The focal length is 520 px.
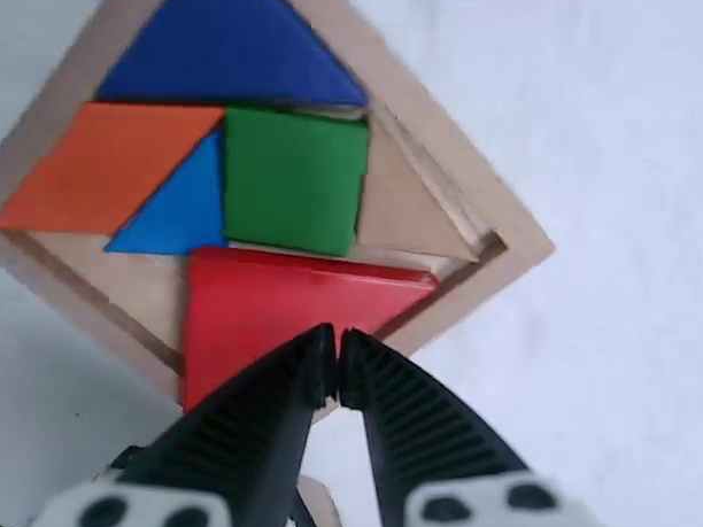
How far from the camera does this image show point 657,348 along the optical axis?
168 millimetres

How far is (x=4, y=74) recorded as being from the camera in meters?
0.138

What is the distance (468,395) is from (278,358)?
0.090 meters

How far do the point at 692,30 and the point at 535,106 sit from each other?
0.130 feet

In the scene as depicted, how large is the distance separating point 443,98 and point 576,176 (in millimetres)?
43

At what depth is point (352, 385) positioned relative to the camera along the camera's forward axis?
0.372ft

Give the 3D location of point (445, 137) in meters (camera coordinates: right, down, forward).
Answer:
(0.025, -0.033, 0.138)

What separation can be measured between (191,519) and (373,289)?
92 millimetres

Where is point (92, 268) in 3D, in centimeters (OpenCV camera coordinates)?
(-8.2, 0.1, 16.3)

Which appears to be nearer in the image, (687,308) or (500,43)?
(500,43)

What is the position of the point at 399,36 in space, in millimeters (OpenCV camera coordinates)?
(12, -57, 130)

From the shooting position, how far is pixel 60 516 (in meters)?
0.071

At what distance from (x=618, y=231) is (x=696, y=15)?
57 millimetres

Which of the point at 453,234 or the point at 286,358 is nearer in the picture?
the point at 286,358

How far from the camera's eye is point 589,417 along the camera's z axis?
181mm

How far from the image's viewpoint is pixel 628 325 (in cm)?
16.4

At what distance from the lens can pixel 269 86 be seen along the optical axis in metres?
0.132

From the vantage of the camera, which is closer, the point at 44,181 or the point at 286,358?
the point at 286,358

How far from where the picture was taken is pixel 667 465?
7.43 inches

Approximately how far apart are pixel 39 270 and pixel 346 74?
112mm

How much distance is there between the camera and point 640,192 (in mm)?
146
